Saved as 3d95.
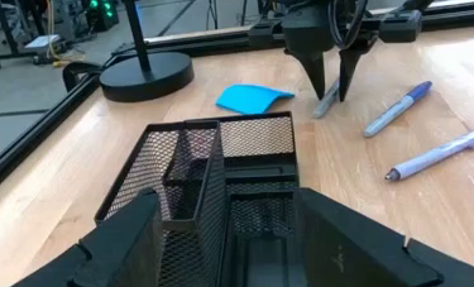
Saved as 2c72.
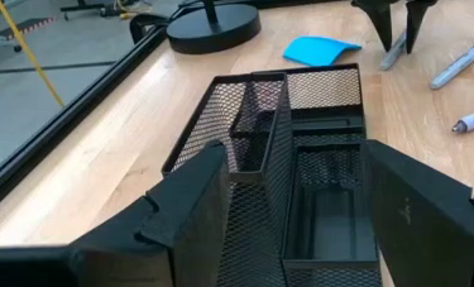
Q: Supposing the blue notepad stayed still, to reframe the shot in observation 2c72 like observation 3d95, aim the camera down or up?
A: up
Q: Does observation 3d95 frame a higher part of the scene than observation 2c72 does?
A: yes
